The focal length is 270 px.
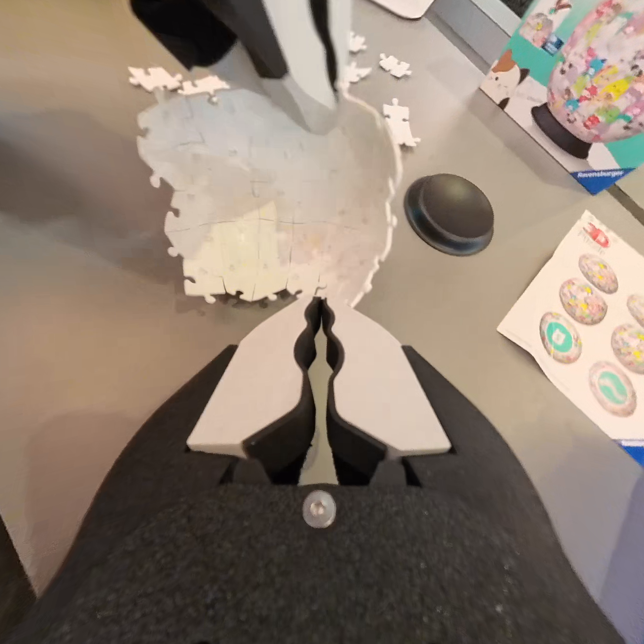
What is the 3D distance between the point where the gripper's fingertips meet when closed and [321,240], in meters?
0.07

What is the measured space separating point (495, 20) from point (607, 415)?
559 mm

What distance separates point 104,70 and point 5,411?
0.917ft

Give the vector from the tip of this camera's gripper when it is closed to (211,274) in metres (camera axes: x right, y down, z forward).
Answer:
(-0.070, -0.020, 0.029)

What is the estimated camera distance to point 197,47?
0.323ft

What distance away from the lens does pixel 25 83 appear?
0.21 m

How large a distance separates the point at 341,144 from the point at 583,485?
0.931 feet

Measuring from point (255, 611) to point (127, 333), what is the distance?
0.18 m

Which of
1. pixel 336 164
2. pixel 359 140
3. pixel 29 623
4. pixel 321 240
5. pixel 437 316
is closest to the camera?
pixel 29 623

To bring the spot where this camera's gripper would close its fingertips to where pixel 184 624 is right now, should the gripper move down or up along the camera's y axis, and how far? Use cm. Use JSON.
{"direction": "down", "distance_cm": 5.2}

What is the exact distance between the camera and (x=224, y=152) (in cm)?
16.2

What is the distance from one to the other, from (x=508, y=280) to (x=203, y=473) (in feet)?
0.92

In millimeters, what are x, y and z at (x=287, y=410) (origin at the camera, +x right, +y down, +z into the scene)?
(-9, 23, 71)

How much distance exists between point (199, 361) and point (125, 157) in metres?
0.17

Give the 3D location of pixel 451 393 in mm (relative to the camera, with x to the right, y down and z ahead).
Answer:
(37, 20, 77)

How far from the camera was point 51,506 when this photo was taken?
0.14 metres

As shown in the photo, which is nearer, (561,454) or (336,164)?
(336,164)

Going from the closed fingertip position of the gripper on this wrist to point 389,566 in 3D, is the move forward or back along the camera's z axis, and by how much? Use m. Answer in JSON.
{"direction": "back", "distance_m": 0.100}

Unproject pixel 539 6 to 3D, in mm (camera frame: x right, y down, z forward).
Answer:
(213, -309, 264)

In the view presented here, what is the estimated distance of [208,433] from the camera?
65 millimetres

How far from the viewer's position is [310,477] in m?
0.16

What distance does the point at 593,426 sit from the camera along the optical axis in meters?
0.21

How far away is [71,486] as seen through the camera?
14.1 cm

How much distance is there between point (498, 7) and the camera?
1.376 feet

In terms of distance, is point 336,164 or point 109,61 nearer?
point 336,164

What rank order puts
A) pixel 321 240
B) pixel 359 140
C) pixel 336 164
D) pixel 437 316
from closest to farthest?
pixel 359 140, pixel 336 164, pixel 321 240, pixel 437 316
